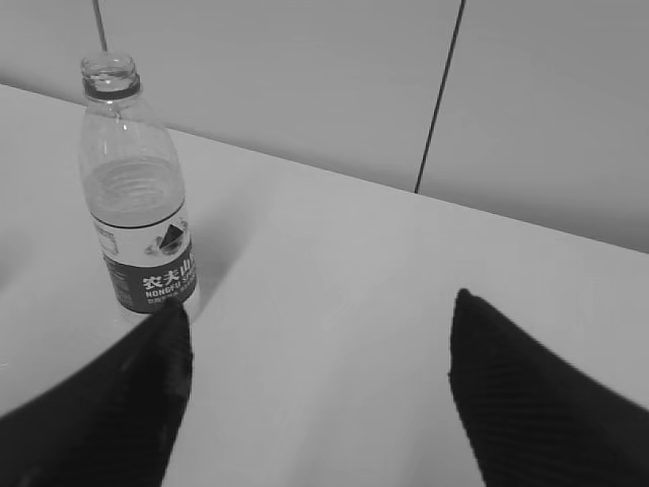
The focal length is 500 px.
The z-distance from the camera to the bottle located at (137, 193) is 12.6 inches.
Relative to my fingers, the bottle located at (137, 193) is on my left.
